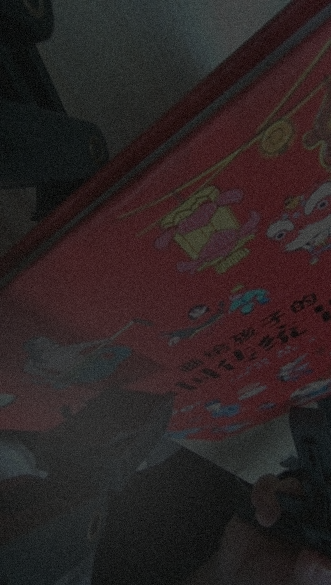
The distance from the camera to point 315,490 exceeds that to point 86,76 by 9cm.
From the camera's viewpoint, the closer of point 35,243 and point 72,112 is point 35,243.
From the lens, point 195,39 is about 11cm away.
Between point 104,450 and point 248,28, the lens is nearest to point 104,450.
